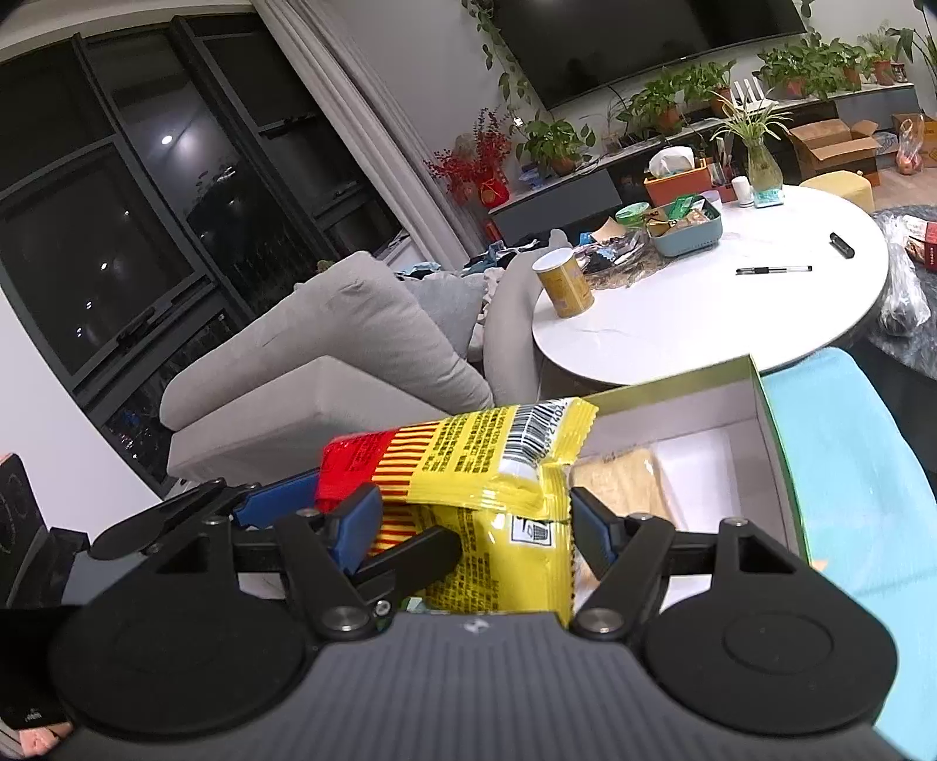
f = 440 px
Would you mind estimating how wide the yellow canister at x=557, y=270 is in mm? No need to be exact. 77 millimetres
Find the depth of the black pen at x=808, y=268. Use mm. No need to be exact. 531 millimetres
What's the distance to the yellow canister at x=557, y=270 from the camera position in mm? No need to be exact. 774 millimetres
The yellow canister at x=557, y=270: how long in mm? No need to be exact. 132 millimetres
